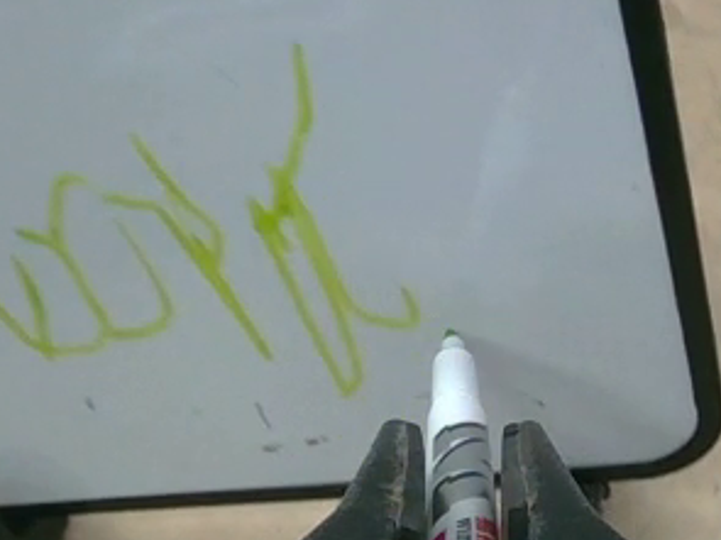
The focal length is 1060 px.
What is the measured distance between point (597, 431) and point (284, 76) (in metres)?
0.10

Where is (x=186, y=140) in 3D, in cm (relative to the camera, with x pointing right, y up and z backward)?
(-3.0, 2.3, -19.7)

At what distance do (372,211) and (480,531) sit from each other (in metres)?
0.09

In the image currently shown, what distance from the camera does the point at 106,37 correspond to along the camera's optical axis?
186mm

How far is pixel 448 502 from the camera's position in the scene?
12.7 centimetres

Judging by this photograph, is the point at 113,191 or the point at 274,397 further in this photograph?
the point at 274,397

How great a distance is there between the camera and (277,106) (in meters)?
0.19

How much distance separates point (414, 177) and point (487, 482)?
73 millimetres

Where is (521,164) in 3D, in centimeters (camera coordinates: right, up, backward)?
(2.8, 1.8, -18.2)

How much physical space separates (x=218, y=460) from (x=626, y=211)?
125mm

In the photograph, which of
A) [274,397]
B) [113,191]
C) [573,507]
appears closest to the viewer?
[573,507]

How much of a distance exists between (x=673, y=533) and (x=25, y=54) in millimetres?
178

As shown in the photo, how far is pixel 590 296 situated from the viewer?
198mm

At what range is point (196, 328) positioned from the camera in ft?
0.75

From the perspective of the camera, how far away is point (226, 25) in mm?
179

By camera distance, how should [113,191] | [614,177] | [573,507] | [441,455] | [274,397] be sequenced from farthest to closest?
[274,397], [113,191], [614,177], [441,455], [573,507]

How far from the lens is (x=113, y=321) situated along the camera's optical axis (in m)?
0.23

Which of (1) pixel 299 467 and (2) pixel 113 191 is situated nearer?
(2) pixel 113 191

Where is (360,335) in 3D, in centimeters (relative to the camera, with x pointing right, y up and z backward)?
(0.1, -1.4, -22.1)

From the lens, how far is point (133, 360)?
242mm

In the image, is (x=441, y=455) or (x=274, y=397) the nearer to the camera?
(x=441, y=455)

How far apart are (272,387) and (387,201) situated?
0.06 meters

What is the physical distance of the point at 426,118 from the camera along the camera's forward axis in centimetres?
18.1
